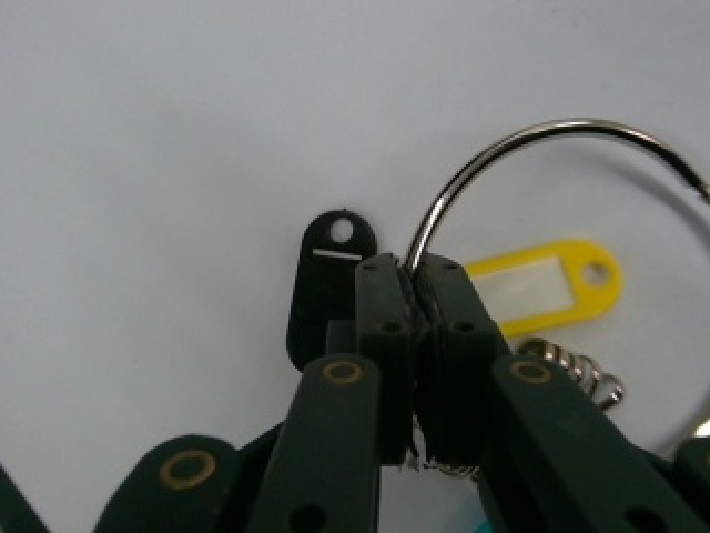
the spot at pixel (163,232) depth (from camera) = 15.3 cm
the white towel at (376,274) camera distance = white towel not visible
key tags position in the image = (544,287)
